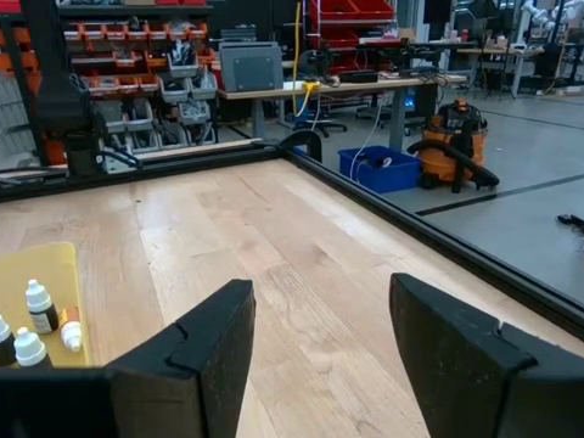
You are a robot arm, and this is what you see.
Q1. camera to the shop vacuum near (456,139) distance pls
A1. 2.70 metres.

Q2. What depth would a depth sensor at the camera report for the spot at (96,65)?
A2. 2.04 metres.

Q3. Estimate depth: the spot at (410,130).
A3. 3.86 metres.

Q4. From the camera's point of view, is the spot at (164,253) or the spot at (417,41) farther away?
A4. The spot at (417,41).

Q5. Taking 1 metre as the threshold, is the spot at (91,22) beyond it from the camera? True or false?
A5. True.

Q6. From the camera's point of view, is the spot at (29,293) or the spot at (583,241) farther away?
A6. The spot at (583,241).

